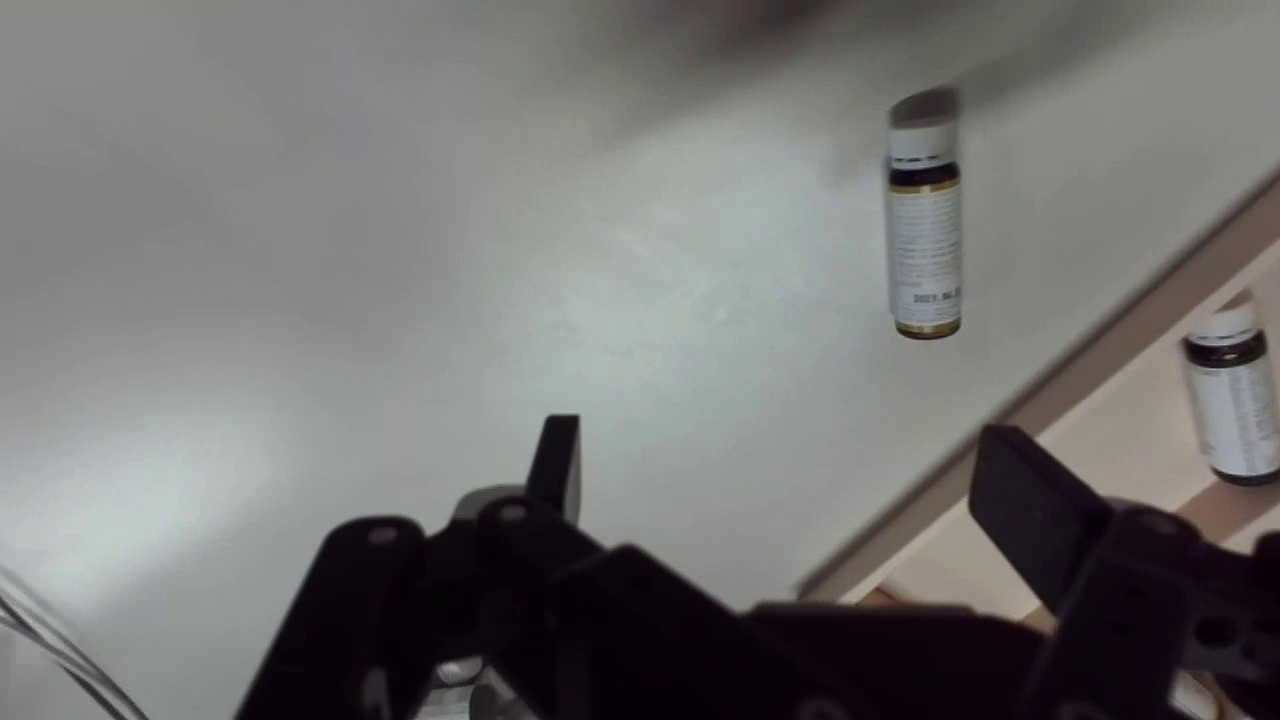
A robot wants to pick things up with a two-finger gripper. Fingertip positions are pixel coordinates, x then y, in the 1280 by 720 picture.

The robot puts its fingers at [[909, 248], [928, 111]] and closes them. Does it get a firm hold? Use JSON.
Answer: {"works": false, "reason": "finger_hits_object"}

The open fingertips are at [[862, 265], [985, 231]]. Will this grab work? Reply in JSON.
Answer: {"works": true}

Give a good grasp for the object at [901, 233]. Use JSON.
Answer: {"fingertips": [[859, 237], [988, 219]]}

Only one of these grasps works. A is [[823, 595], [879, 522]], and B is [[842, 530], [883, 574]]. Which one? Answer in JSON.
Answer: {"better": "B", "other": "finger_hits_object"}

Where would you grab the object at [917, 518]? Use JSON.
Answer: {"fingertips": [[833, 519], [904, 576]]}

